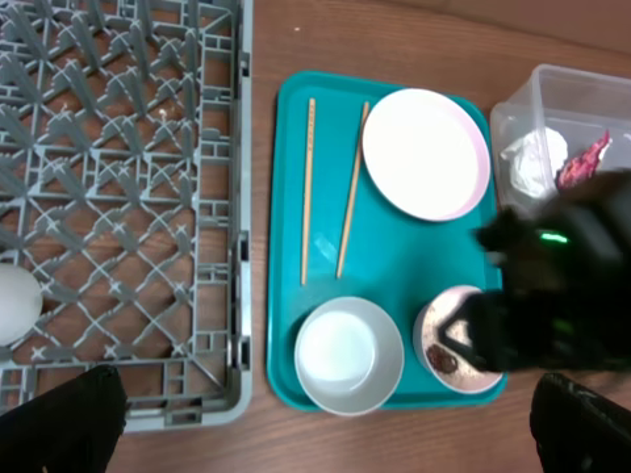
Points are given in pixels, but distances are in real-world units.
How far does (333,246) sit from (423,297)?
5.19 inches

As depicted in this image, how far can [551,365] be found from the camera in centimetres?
31.4

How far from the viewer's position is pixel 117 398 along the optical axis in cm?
9.5

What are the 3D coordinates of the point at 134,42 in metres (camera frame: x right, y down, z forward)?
(-0.195, -0.209, 0.465)

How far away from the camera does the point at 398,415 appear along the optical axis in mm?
491

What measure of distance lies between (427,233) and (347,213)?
11.2cm

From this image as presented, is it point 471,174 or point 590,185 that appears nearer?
point 590,185

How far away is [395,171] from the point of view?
1.823ft

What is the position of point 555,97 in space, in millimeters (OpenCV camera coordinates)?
(349, -201, 605)

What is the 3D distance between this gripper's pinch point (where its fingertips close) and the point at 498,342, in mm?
268

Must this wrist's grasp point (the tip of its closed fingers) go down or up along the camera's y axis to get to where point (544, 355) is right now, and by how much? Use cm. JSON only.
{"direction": "down", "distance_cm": 5.5}

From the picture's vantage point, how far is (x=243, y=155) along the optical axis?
0.410 m

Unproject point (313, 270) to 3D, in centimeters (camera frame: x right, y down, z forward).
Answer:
(-0.2, 3.9, 50.5)

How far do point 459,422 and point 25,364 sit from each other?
46.6 centimetres

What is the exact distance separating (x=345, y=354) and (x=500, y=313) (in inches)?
8.22

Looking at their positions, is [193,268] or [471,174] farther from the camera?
[471,174]

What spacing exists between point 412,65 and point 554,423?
0.613m

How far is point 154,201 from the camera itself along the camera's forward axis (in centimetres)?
46.5

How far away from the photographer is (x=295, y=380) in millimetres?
469

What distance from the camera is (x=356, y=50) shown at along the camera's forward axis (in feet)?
1.967

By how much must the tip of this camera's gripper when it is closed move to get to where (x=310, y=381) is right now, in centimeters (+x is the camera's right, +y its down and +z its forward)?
(-0.7, 12.3, 36.6)

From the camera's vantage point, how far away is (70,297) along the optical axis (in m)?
0.416

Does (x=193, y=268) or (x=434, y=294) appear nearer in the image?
(x=193, y=268)

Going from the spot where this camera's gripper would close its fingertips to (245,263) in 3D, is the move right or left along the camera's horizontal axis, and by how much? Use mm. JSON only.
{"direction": "left", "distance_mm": 65}

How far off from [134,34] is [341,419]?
47.7 centimetres

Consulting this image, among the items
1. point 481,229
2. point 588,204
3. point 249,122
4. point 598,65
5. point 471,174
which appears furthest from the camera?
point 598,65

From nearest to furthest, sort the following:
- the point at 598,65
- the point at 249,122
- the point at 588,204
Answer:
the point at 588,204, the point at 249,122, the point at 598,65
